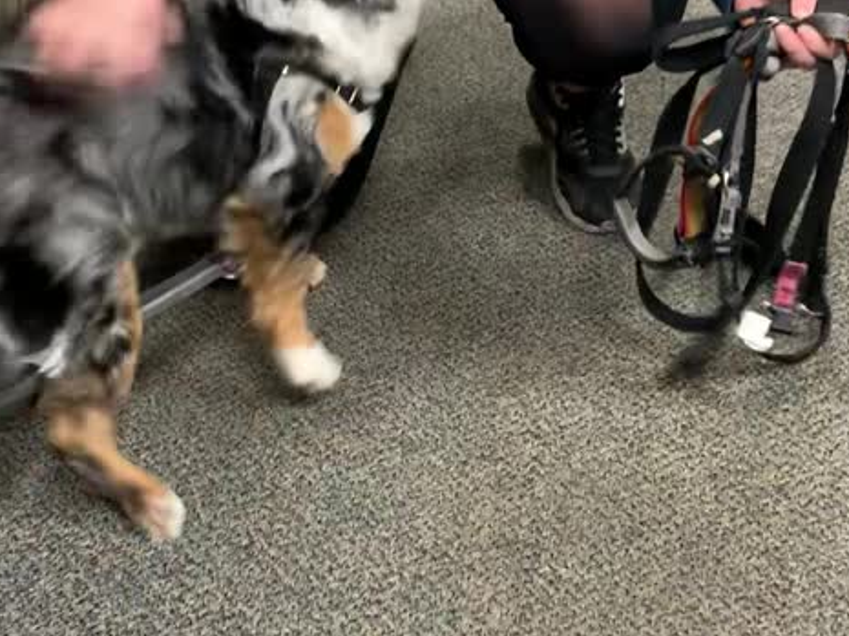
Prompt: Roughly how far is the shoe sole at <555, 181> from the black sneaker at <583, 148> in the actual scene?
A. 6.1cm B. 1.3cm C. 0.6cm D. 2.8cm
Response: A

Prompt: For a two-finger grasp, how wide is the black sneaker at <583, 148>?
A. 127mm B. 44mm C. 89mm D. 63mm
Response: C

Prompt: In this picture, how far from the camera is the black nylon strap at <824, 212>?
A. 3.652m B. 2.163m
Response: B

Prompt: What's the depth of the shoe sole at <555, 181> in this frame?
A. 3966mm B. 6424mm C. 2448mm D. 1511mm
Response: C

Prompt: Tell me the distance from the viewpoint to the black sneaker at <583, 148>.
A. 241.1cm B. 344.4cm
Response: A

